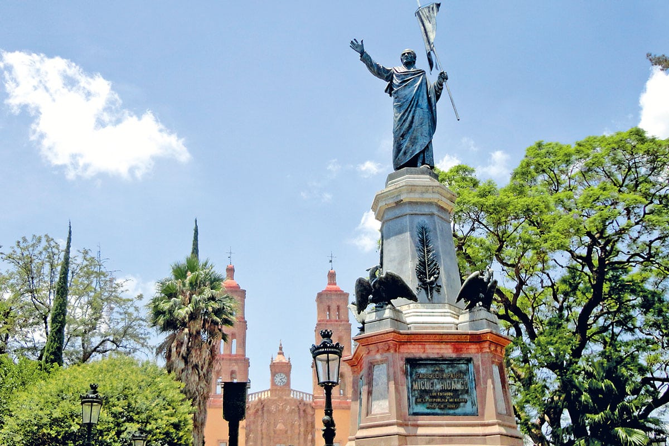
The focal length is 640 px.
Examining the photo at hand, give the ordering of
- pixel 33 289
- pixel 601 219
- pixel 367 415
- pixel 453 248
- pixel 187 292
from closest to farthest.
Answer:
pixel 367 415 < pixel 453 248 < pixel 601 219 < pixel 187 292 < pixel 33 289

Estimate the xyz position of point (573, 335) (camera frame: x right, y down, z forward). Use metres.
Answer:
(6.96, 3.29, 18.64)

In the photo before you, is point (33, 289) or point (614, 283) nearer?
point (614, 283)

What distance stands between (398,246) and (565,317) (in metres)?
12.7

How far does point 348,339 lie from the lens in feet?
233

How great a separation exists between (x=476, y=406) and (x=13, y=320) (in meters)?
24.2

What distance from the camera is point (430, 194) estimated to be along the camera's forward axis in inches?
407

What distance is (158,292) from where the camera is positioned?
76.3 ft

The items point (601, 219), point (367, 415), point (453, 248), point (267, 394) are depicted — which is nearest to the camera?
point (367, 415)

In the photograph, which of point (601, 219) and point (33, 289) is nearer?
point (601, 219)

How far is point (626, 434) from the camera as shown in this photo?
1509 cm

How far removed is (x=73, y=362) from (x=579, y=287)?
22231 mm

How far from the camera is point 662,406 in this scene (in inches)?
729

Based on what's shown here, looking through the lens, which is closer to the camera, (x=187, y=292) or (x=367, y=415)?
(x=367, y=415)

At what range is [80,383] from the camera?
20750 mm

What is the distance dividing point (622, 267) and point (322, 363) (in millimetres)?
13567

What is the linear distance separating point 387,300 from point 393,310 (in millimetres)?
210

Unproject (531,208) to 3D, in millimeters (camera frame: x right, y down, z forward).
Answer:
(5956, -447, 19328)

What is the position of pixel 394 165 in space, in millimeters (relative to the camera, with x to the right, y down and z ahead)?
(1061, -1012, 11219)

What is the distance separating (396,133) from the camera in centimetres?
1130

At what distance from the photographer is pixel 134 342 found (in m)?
31.0

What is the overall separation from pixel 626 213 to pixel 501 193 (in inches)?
147

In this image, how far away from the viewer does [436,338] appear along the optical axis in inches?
342
